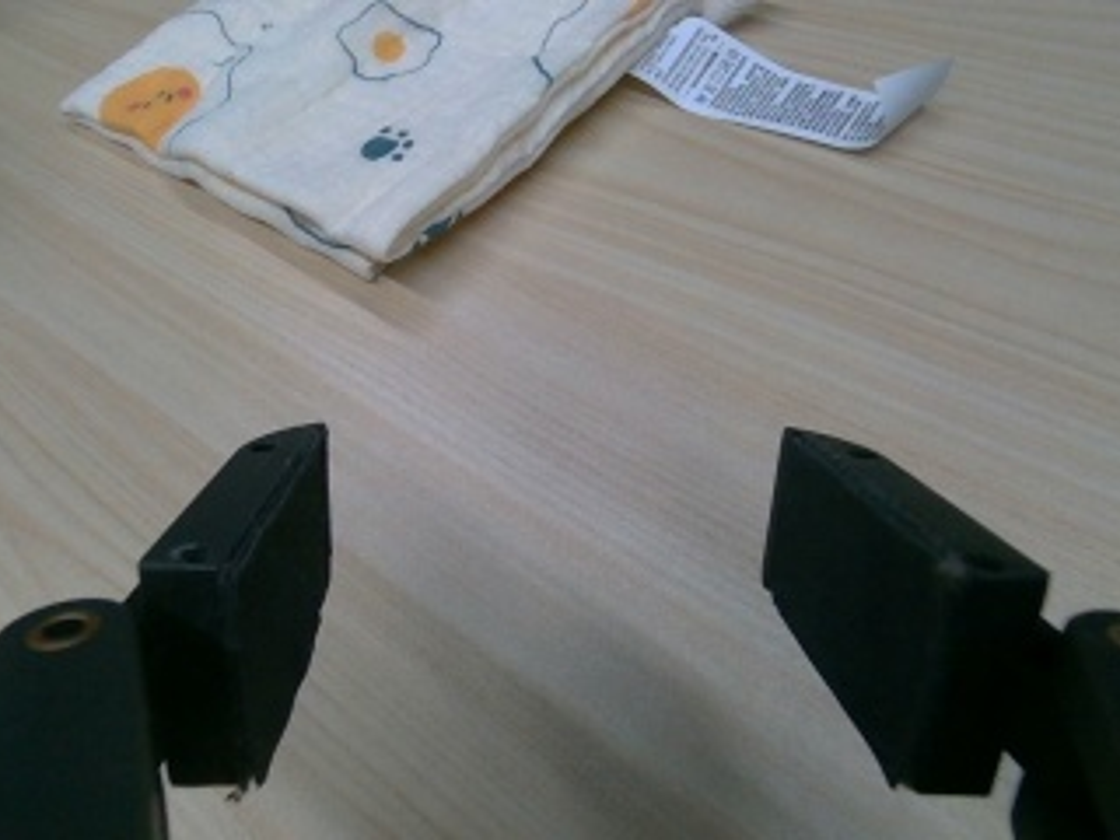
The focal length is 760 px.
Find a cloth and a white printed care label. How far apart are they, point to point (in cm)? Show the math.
Cloth: pixel (355, 113), depth ≈ 21.2 cm
White printed care label: pixel (708, 75), depth ≈ 21.9 cm
Offset in the image plane ≈ 10.2 cm
Depth offset = 21.9 − 21.2 = 0.7 cm
Straight-line distance = √(offset in the image plane² + depth offset²) = √(10.2² + 0.7²) = 10.2 cm
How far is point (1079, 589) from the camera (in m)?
0.130
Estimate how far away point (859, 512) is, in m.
0.080
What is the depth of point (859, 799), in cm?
11.7
